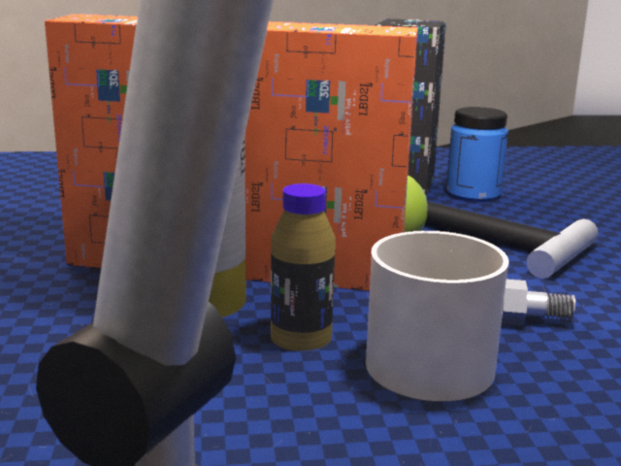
> Out of the jar at <476, 153> and the bolt at <534, 304>, which one is the farther away?
The jar.
> How far from the camera would you say the mug at <435, 316> is, in cm?
50.8 cm.
> Please report the distance between the lens and the surface at <380, 216>. Give it in cm.
66.5 cm.
> Does the camera see the bottle at <302, 271> at a greater distance than the surface at <163, 7>?
Yes.
> How far from the jar at <476, 153> is the bolt at <534, 304>, in cm?
31.2 cm.
